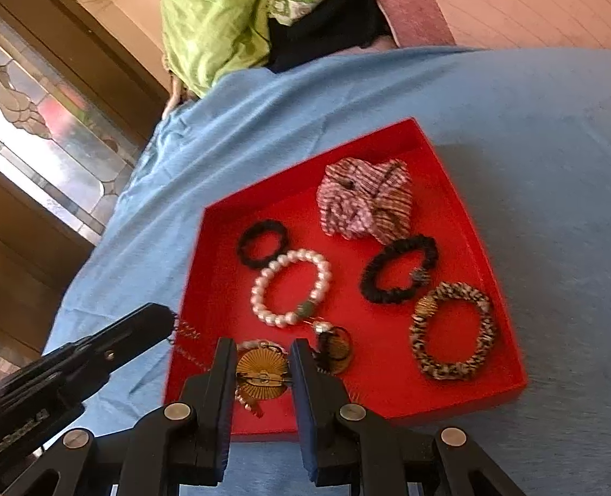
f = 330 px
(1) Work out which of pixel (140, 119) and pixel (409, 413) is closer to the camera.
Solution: pixel (409, 413)
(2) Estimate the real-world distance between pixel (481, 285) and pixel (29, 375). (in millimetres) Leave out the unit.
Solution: 274
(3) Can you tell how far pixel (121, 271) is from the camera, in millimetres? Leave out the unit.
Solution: 425
